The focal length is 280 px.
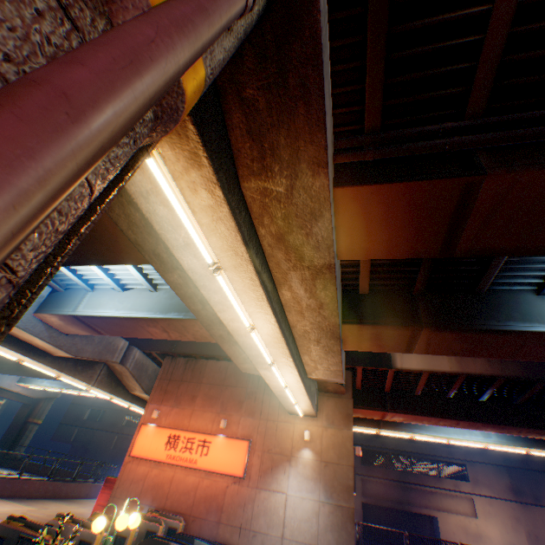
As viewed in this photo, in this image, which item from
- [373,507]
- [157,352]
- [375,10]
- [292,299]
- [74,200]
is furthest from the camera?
[373,507]

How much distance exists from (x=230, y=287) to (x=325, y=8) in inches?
188

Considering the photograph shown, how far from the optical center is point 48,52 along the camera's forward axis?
889 mm

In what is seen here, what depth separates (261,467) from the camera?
1383 centimetres

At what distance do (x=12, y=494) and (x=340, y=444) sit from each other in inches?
783

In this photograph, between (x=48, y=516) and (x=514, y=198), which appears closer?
(x=514, y=198)

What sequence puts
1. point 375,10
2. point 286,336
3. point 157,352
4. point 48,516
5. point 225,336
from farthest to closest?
point 157,352, point 48,516, point 225,336, point 286,336, point 375,10

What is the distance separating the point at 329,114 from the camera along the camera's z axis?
15.1ft

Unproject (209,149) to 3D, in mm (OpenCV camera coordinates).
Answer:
(-811, -1579, 3555)

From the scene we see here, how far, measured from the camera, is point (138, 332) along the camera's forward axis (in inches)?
510

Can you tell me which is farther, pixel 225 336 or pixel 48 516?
pixel 48 516

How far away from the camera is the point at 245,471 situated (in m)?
13.8

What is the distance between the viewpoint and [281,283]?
6570 millimetres

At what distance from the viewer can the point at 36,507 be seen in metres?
15.6

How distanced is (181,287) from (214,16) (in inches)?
266

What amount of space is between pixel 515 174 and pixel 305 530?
15.1 meters

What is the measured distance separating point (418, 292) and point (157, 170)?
882 centimetres

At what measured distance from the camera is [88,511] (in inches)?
669

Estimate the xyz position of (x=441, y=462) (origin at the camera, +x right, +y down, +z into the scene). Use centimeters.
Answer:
(1969, 2211, 3232)

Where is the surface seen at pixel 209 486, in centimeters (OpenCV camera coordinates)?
(-314, 1064, 1380)

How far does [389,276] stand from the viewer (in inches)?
375

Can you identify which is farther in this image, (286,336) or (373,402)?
(373,402)

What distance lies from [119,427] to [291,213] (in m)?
50.0
